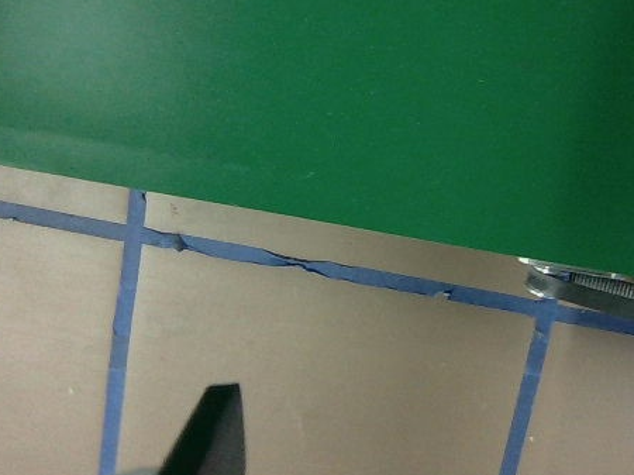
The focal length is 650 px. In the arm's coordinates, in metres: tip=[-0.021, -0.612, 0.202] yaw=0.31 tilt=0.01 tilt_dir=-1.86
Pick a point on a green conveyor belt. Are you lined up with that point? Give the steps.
Green conveyor belt: at (181, 17)
Where the gripper would land: (420, 254)
Error right in the picture: about -0.100 m
Error up in the picture: about 0.107 m
Picture right, in the arm's axes = (cos(yaw), sin(yaw)) = (cos(0.31), sin(0.31)) = (0.952, 0.305)
Picture up, in the arm's axes = (-sin(yaw), cos(yaw)) = (-0.305, 0.952)
Move = error right * picture right + error up * picture up = -0.100 * (0.952, 0.305) + 0.107 * (-0.305, 0.952) = (-0.128, 0.071) m
New position = tip + move = (-0.021, -0.612) + (-0.128, 0.071) = (-0.149, -0.541) m
Length of the move = sqrt((-0.128)^2 + 0.071^2) = 0.146 m
Lined up (within 0.02 m)? 0.146 >= 0.02, so no
